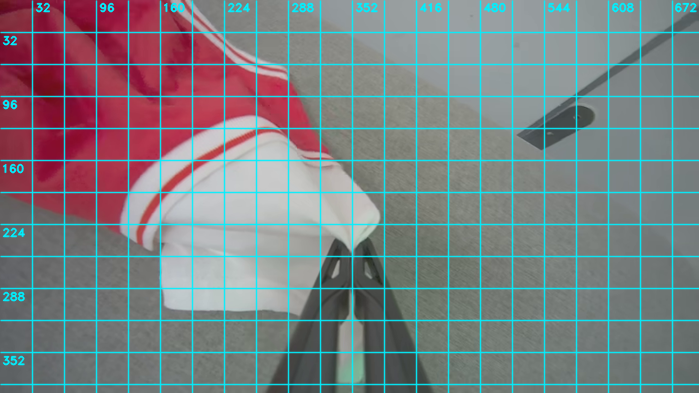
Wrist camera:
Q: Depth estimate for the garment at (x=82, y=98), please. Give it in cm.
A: 13.9
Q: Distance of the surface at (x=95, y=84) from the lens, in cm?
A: 13.8
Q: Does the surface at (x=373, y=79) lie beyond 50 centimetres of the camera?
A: No.
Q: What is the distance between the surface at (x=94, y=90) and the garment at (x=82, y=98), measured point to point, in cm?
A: 1.0
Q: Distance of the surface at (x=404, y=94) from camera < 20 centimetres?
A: No.
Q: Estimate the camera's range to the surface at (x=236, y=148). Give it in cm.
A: 11.6
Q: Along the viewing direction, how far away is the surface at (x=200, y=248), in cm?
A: 14.0
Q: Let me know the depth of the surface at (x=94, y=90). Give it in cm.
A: 13.7
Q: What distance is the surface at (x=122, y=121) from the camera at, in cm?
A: 13.0
